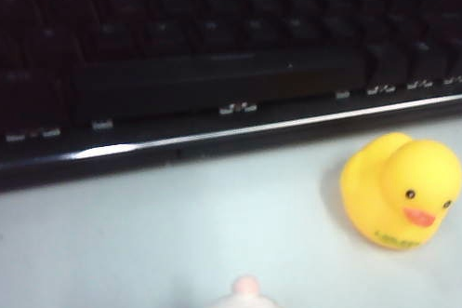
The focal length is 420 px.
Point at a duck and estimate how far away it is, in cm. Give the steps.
Location: (401, 183)
Endpoints: (366, 237), (427, 139)
Size in pixels = √((427 - 366)² + (237 - 139)²) = 115 px
Physical size ≈ 4.3 cm
Depth = focal length × physical size / size in pixels = 420 × 4.3 / 115 = 15.7 cm
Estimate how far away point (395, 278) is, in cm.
16.6
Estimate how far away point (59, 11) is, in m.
0.149
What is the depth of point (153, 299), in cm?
13.6
